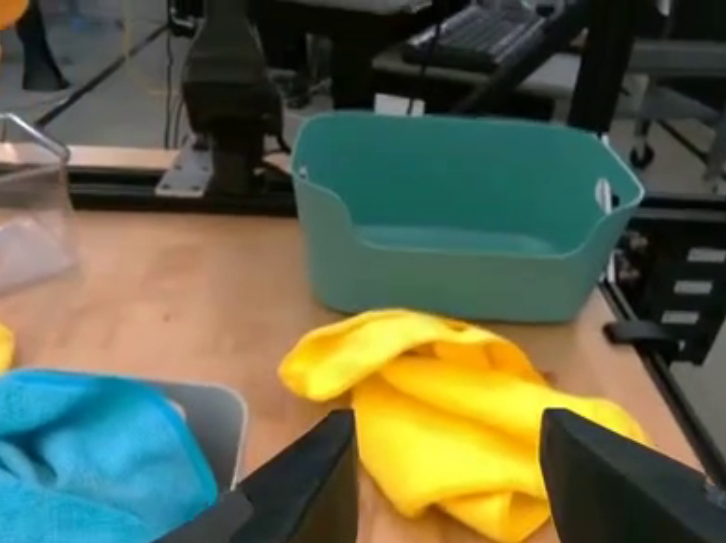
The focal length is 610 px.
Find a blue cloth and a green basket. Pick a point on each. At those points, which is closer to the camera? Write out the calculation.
Blue cloth: pixel (66, 476), depth ~ 26.3 cm
Green basket: pixel (455, 220), depth ~ 62.2 cm
Compare the depths: 26.3 < 62.2
Closer to the camera: blue cloth
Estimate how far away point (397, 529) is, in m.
0.348
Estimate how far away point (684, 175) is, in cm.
293.9
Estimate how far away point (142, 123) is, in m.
3.129
